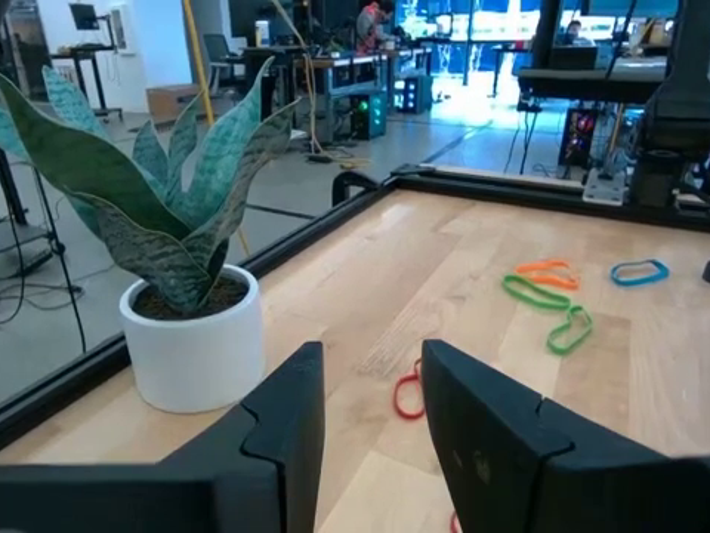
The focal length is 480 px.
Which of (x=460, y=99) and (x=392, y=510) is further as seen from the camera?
(x=460, y=99)

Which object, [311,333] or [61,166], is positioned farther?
[311,333]

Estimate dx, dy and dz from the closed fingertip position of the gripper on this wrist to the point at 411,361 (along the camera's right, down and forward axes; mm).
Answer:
(41, 56, 273)

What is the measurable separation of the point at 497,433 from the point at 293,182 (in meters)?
3.62

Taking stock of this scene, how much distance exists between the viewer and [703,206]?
67.5cm

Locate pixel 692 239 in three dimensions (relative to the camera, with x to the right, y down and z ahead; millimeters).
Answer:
(413, -33, 609)

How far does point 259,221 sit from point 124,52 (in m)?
3.01

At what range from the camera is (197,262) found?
0.30 meters

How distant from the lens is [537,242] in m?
0.60

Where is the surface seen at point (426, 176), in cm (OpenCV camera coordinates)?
(11.8, -14.8, 80.7)

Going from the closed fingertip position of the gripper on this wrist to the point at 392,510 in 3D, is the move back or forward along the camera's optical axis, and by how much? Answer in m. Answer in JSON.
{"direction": "forward", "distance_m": 0.153}

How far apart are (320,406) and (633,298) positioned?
0.48m

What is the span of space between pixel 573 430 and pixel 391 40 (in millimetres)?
4945

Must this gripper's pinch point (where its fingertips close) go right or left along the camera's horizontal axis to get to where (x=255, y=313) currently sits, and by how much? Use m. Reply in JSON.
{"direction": "left", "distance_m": 0.074}

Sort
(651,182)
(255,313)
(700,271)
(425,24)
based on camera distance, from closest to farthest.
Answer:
(255,313) < (700,271) < (651,182) < (425,24)

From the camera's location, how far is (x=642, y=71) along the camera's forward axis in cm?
112.9

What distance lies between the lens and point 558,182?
0.77 metres

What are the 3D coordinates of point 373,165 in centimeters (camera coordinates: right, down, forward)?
(13.4, -77.1, 368.0)

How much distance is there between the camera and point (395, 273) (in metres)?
0.52

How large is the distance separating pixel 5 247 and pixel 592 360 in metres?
2.88

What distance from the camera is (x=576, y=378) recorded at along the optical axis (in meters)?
0.37

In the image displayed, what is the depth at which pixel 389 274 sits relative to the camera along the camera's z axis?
1.709ft

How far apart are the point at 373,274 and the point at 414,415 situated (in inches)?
8.42

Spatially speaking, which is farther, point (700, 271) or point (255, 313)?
point (700, 271)

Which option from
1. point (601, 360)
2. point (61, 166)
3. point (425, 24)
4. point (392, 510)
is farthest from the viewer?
point (425, 24)

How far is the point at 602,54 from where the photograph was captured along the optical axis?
1198mm

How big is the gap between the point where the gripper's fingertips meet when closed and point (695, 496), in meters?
0.07
